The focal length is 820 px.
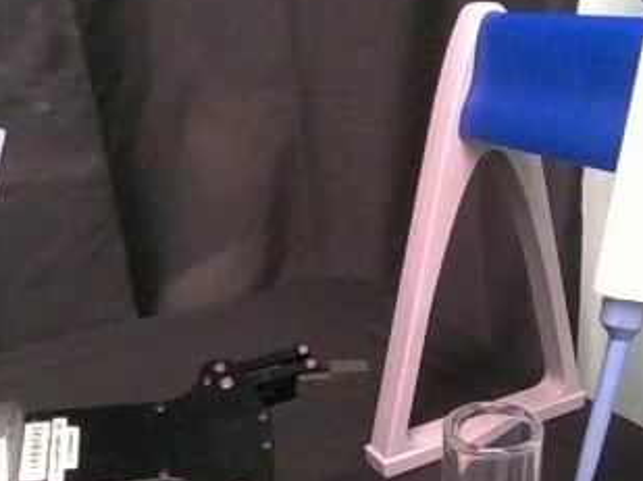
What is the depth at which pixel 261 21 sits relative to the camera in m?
0.771

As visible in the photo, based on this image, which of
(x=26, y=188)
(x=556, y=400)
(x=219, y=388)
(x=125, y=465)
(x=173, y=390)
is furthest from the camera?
(x=26, y=188)

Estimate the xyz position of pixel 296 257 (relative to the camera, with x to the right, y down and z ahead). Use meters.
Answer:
(-0.023, 0.018, 0.847)

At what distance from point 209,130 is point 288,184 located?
0.308 feet

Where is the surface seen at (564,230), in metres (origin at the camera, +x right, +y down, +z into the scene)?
(0.269, -0.012, 0.883)

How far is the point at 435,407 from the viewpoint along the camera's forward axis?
0.600 meters

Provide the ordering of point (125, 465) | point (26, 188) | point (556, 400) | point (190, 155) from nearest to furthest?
point (125, 465) < point (556, 400) < point (26, 188) < point (190, 155)

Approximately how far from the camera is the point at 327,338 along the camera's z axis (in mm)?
709

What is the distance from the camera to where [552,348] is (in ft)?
1.848

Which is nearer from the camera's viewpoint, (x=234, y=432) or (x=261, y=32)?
(x=234, y=432)

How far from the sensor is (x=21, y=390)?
2.162 ft

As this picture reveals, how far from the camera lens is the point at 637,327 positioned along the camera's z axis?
324 mm

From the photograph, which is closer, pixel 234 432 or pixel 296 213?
pixel 234 432

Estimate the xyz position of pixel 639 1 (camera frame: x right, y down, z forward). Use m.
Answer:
(0.321, -0.242, 0.812)

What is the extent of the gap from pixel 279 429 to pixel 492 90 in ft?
0.897

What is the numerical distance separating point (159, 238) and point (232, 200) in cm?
7.6

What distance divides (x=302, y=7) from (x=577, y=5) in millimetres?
304

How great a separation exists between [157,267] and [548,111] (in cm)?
47.9

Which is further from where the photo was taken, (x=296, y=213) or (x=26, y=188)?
(x=296, y=213)

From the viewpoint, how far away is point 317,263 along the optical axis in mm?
857

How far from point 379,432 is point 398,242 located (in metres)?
0.368

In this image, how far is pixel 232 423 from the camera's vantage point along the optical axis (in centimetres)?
35.1

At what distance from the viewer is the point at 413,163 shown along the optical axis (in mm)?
853
